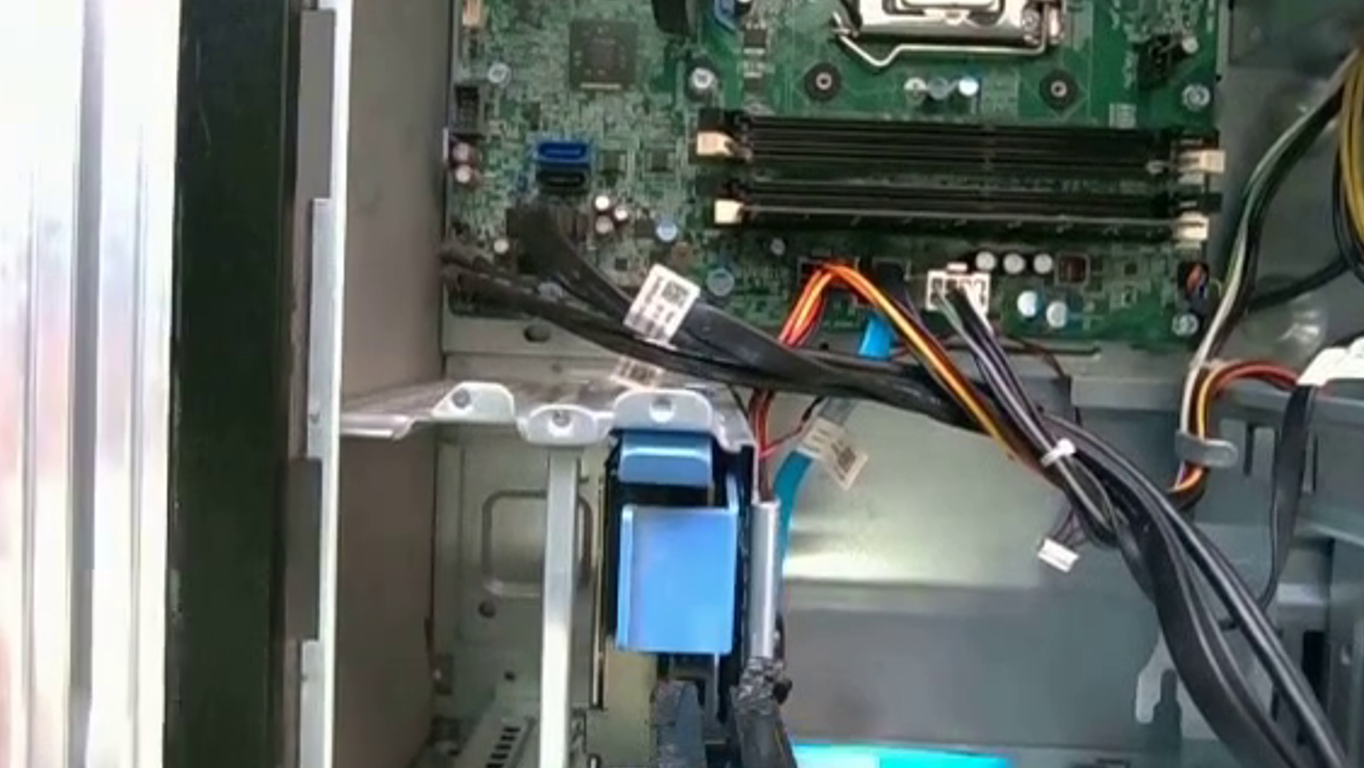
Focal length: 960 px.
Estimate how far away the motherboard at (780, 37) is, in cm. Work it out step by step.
Actual size ≈ 24.2 cm
Edges: (460, 27), (1220, 52)
Size in the image = √((1220 - 460)² + (52 - 27)²) = 760 px
Distance from the camera = focal length × actual size / size in the image = 960 × 24.2 / 760 = 30.6 cm
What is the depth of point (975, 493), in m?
0.33
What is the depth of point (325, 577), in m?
0.17
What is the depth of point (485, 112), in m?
0.31
